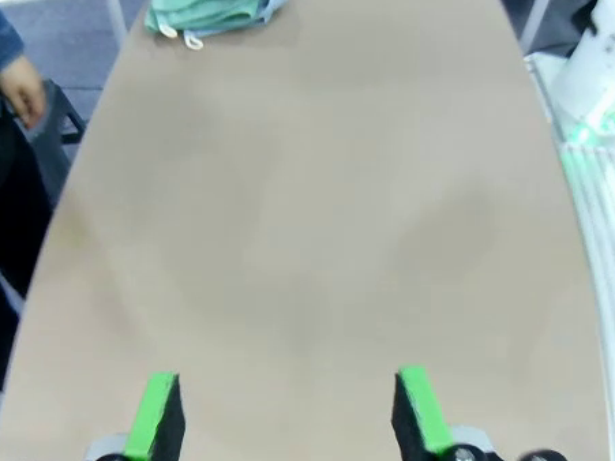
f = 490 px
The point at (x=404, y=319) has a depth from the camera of 45.7cm.
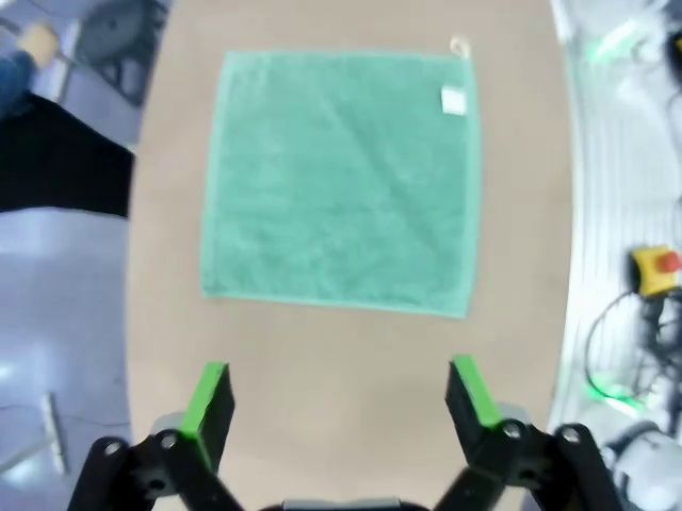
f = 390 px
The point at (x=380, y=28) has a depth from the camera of 45.7cm.
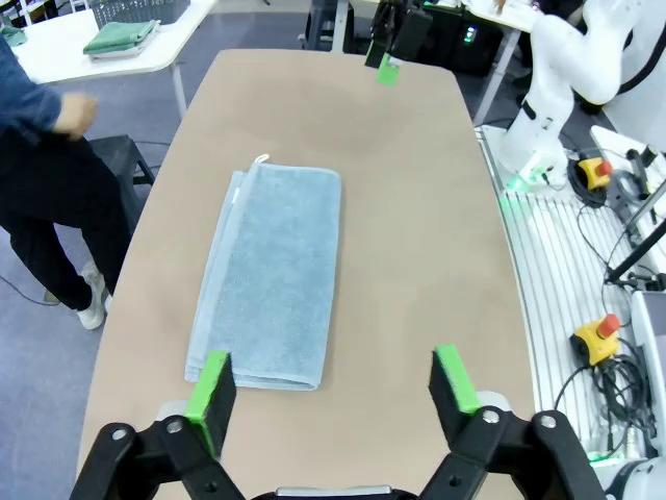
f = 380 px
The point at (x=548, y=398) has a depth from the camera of 58.7cm.
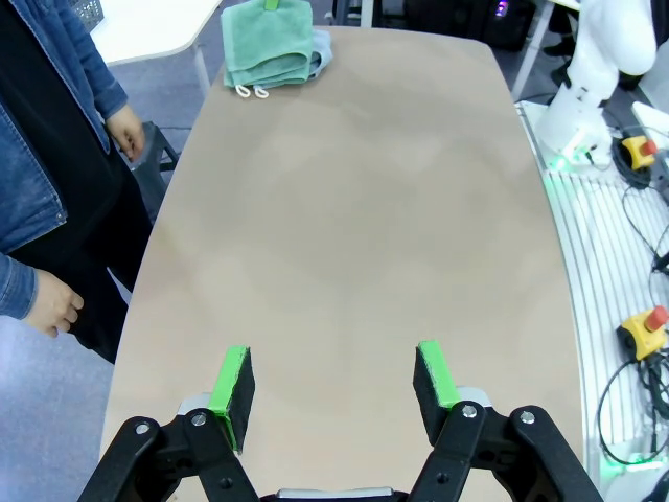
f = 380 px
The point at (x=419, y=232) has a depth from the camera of 50.5cm.
